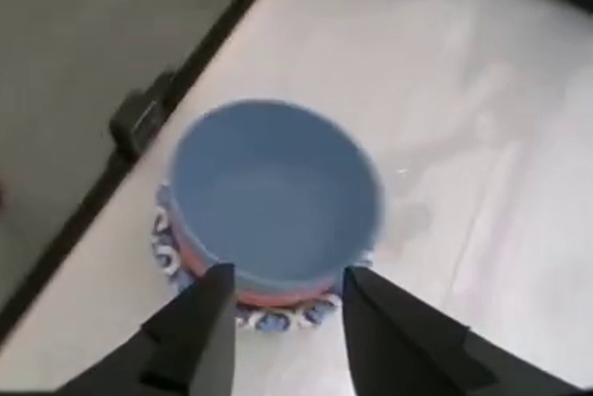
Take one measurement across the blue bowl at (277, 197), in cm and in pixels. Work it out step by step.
Actual size ~ 14.8 cm
Edge pixels: (179, 143), (361, 259)
Apparent size = sqrt((361 - 179)**2 + (259 - 143)**2) = 216 px
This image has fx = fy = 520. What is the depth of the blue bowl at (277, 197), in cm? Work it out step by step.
Distance from the camera = focal length * actual size / apparent size = 520 * 14.8 / 216 = 35.6 cm
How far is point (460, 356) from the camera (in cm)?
6.6
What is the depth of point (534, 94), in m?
0.567
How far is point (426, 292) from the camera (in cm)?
48.8
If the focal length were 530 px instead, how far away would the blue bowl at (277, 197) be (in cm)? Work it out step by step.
Distance from the camera = focal length * actual size / apparent size = 530 * 14.8 / 216 = 36.3 cm
